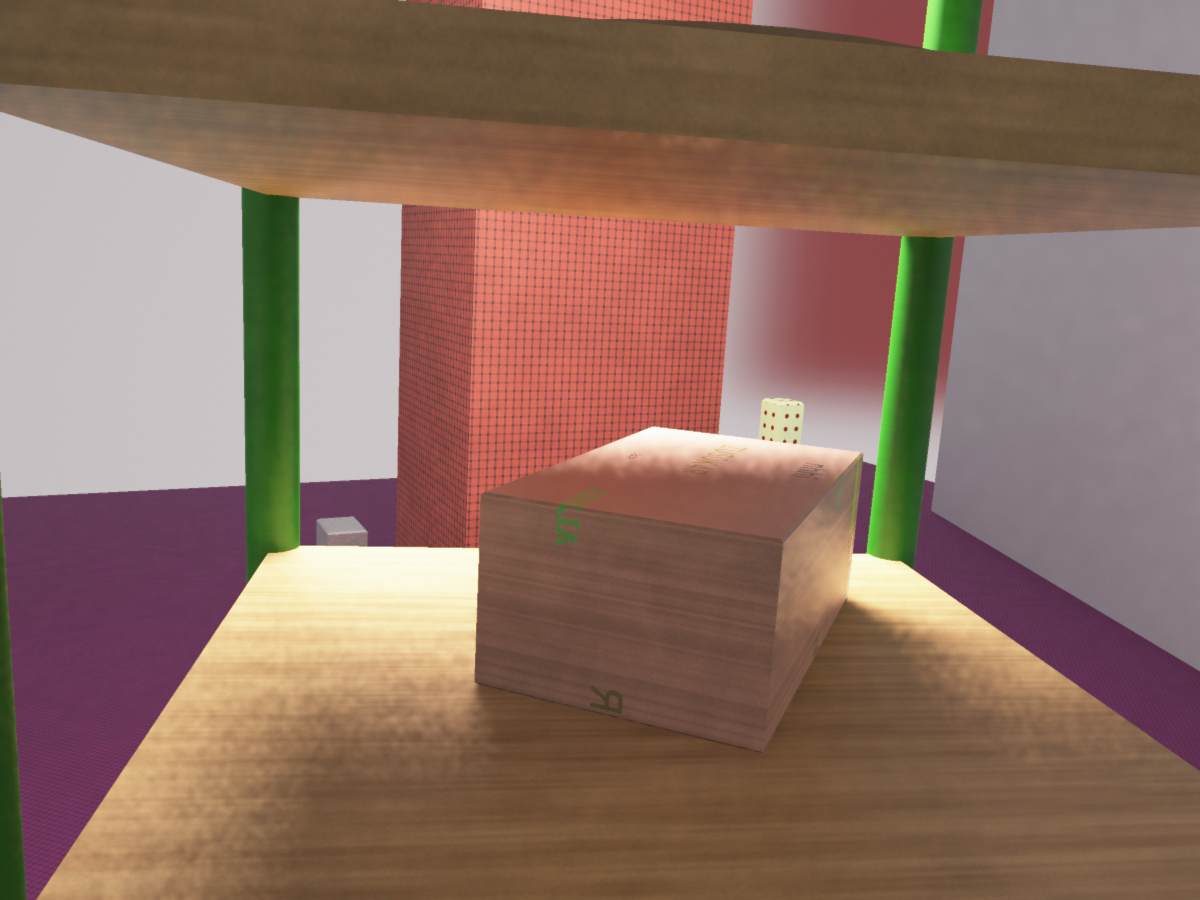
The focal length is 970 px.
the box at column 668, row 579 depth (from camera) = 24.7 cm.
the spot at pixel column 347, row 160 z distance from camera = 20.4 cm.
range the box at column 668, row 579 to the spot at pixel column 252, row 619 = 14.8 cm.
farther of the spot at pixel column 407, row 545 and the spot at pixel column 1119, row 43 = The spot at pixel column 1119, row 43.
depth at the spot at pixel column 993, row 815 = 22.3 cm.
shallower of the spot at pixel column 427, row 409 and the spot at pixel column 252, row 619 = The spot at pixel column 252, row 619.
point-to-point distance the spot at pixel column 347, row 160–the spot at pixel column 407, row 545 = 151.3 cm.
